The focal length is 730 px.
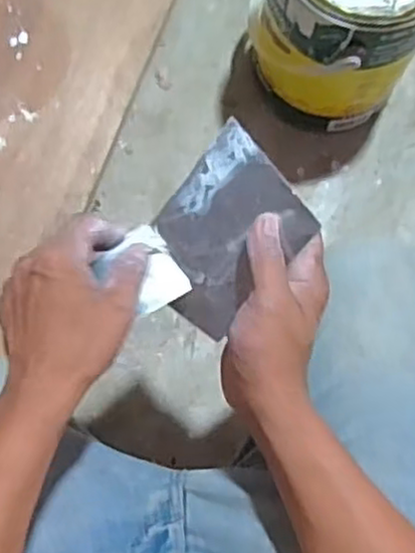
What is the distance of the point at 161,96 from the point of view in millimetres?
832

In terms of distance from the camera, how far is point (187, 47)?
84.0 centimetres

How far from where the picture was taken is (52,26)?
825 mm

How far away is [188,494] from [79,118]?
45.9 centimetres

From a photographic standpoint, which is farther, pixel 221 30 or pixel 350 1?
pixel 221 30

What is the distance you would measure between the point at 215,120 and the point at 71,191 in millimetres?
182

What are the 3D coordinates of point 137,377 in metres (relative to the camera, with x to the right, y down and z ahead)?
(-0.075, 0.108, 0.761)

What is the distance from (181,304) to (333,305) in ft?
0.33

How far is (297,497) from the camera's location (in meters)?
0.41

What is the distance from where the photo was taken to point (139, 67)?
82.4 centimetres

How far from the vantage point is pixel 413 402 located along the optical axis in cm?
45.5

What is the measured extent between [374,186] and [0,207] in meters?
0.41

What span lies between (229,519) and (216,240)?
18.6 cm

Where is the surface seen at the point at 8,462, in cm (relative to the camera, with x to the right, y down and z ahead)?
(-10.7, 10.0, 38.1)

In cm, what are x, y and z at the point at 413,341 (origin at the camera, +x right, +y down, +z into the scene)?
(13.0, 4.2, 46.5)

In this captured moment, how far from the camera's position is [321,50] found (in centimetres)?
67.9

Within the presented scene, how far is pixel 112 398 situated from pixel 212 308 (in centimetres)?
31.3

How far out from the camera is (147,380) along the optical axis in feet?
2.50

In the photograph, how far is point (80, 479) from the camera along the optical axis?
533mm
